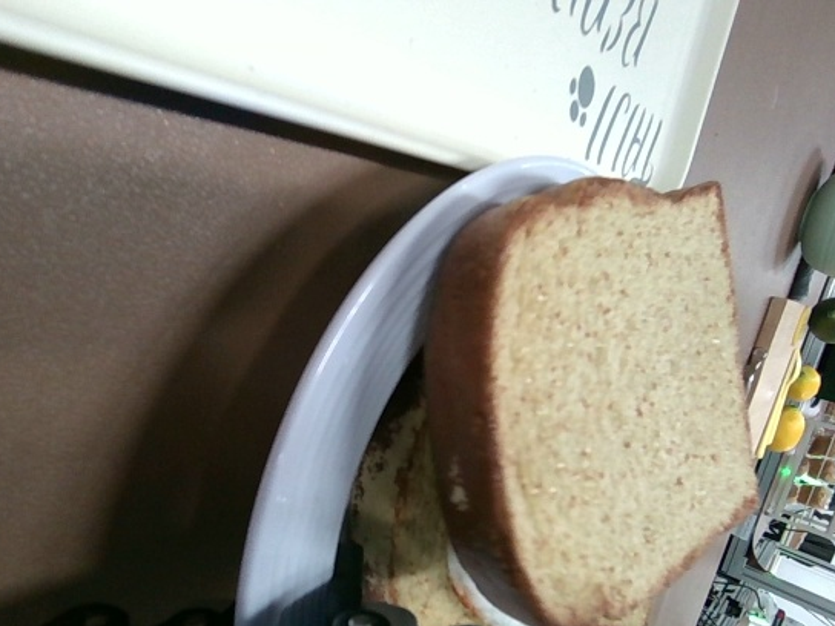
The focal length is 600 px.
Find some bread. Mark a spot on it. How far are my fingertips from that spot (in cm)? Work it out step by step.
Where the fingertips would meet: at (318, 599), depth: about 16.4 cm
Bread: at (588, 418), depth: about 14.0 cm
Ahead = object depth - fingertip depth = 14.0 - 16.4 = -2.4 cm
Right of the fingertips: about 6.5 cm
Down from the fingertips: about -5.2 cm
Distance = sqrt(ahead^2 + right^2 + down^2) = sqrt((-2.4)^2 + 6.5^2 + (-5.2)^2) = 8.7 cm
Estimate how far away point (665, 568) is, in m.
0.164
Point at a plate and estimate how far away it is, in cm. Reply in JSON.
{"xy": [373, 336], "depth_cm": 12.2}
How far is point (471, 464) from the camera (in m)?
0.125
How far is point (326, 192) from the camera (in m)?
0.141
